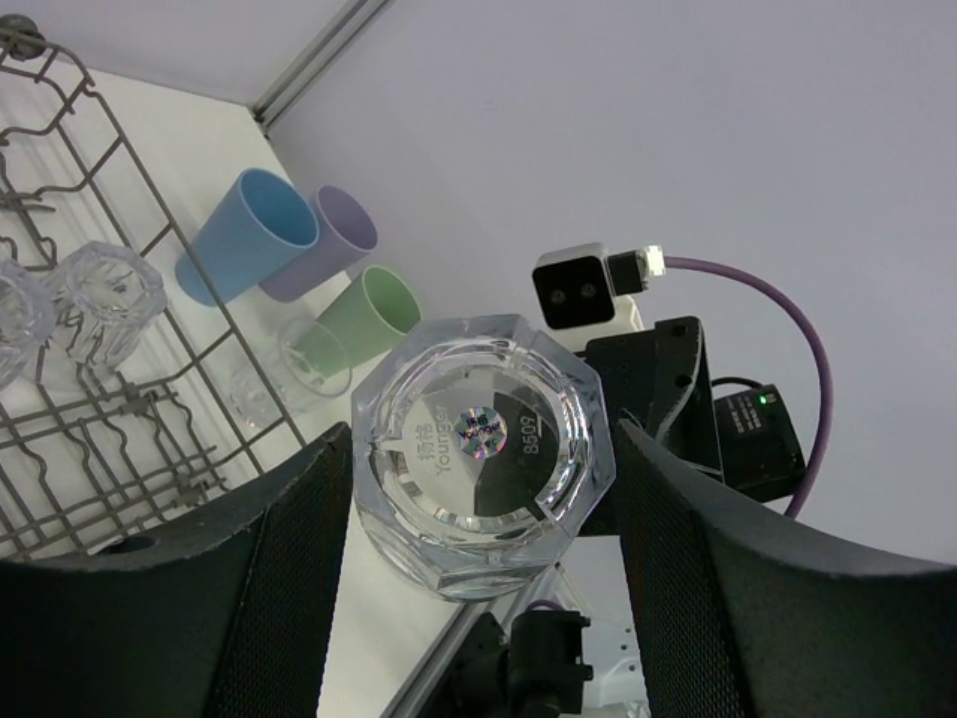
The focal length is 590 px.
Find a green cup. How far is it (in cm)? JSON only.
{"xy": [370, 317], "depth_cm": 58.3}
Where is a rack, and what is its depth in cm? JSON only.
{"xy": [108, 456], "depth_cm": 43.1}
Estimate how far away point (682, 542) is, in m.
0.090
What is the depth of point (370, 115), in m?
0.820
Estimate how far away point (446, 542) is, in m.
0.142
